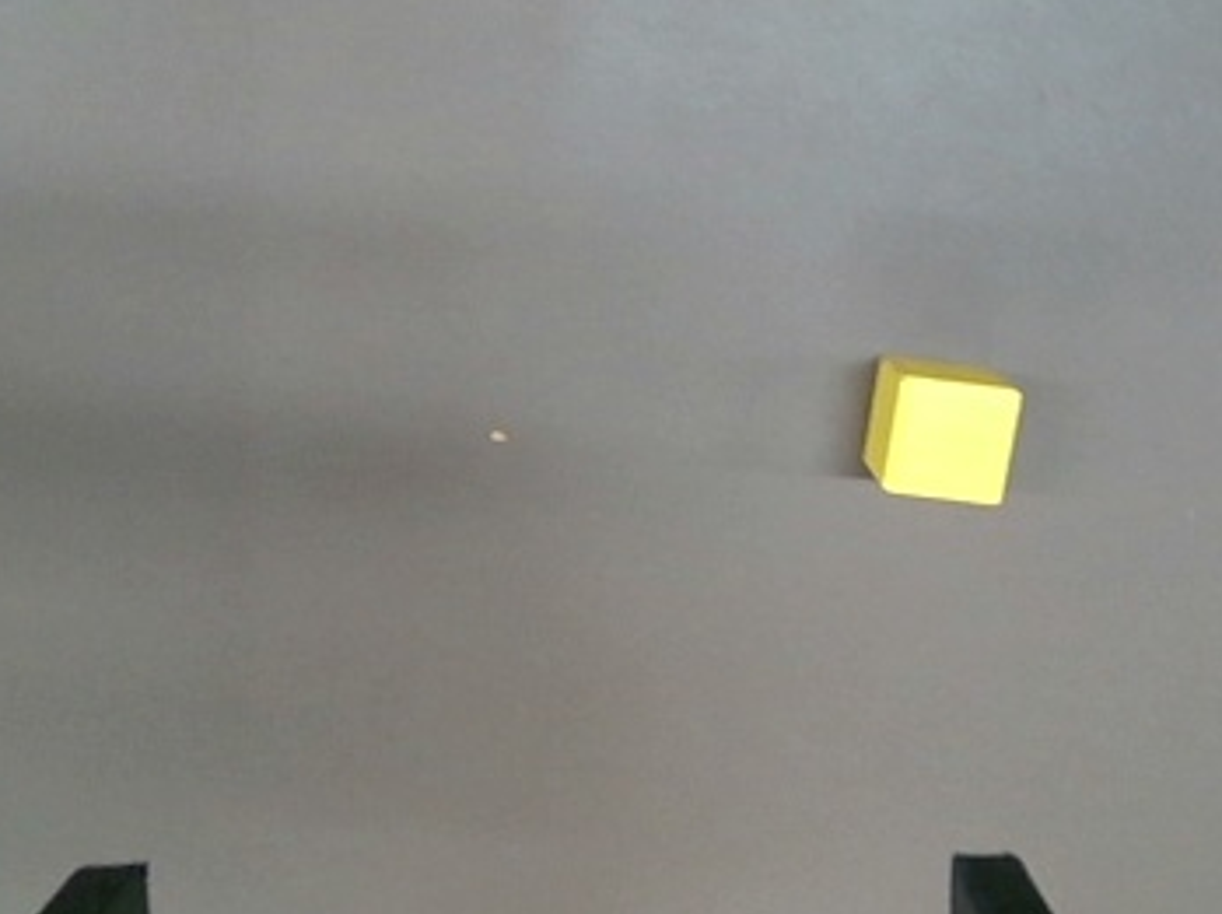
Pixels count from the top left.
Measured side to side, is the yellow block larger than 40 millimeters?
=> yes
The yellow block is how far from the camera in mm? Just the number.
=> 547
